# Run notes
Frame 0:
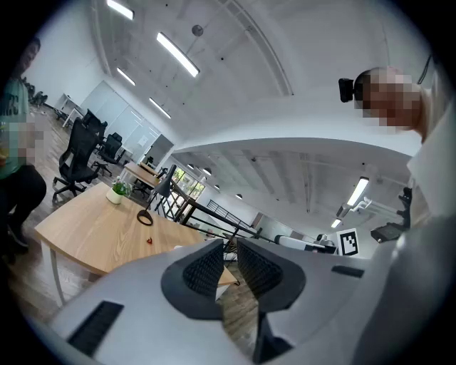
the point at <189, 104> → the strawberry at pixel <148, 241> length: 486 cm.
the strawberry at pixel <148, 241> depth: 54 cm.
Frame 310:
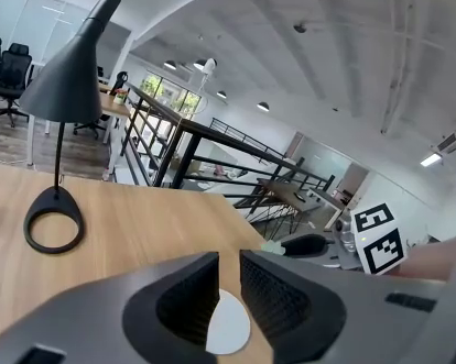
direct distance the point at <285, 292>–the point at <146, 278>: 7 cm.
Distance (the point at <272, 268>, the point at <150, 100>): 189 cm.
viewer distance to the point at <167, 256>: 40 cm.
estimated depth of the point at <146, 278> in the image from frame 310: 7 cm.
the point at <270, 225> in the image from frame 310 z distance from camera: 263 cm.
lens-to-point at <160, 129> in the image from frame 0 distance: 440 cm.
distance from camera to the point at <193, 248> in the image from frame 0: 8 cm.
